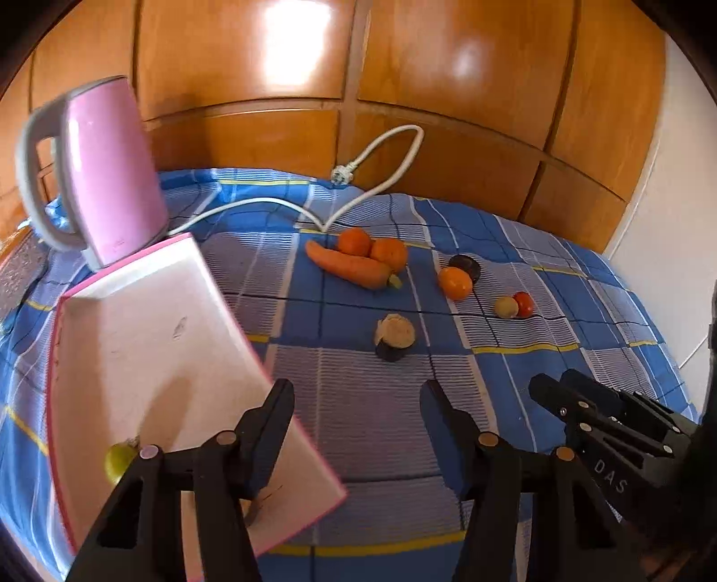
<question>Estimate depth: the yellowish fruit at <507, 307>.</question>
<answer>Roughly 0.263 metres.</answer>
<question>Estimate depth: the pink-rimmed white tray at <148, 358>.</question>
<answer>Roughly 0.176 metres.</answer>
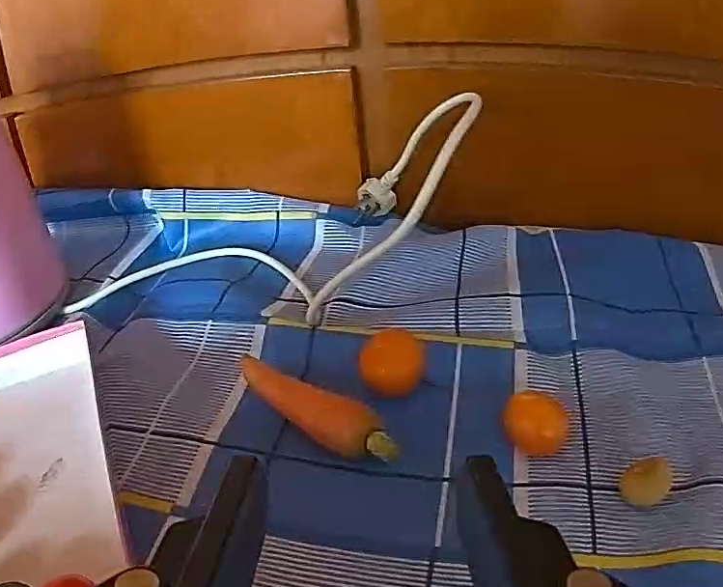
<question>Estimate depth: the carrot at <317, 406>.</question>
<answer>Roughly 0.317 metres.</answer>
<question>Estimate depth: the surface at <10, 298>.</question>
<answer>Roughly 0.394 metres.</answer>
